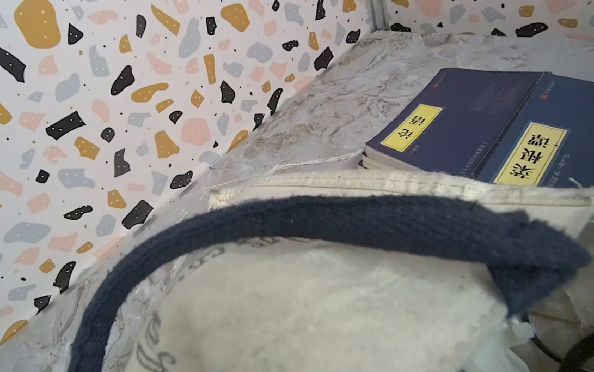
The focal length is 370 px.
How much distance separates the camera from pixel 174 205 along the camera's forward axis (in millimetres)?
616

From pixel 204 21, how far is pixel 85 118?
0.252 metres

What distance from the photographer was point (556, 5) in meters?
0.670

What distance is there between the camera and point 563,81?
0.449 meters

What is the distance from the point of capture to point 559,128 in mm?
408

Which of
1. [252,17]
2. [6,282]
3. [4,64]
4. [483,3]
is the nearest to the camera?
[4,64]

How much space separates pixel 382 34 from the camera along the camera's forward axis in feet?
2.669

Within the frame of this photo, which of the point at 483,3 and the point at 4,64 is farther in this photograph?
the point at 483,3

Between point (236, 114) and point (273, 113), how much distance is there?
0.298 feet

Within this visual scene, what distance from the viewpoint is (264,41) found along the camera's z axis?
2.290ft

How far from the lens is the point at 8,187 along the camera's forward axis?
47.0cm

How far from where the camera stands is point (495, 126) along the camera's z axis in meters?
0.454

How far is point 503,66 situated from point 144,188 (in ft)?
2.012

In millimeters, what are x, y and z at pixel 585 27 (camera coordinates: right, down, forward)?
(451, -241, 664)

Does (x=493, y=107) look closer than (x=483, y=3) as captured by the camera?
Yes

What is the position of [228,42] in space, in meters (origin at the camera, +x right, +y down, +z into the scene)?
(-0.128, -0.245, 0.647)

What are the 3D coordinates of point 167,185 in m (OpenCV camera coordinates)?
(-0.243, -0.001, 0.651)

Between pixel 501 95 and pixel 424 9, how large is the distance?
40.5 cm

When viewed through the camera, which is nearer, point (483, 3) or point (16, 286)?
point (16, 286)

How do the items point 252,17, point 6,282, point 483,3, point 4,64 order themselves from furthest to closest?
point 483,3 → point 252,17 → point 6,282 → point 4,64

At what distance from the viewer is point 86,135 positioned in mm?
524

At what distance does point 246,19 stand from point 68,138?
0.366 meters

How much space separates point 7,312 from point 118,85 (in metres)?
0.376
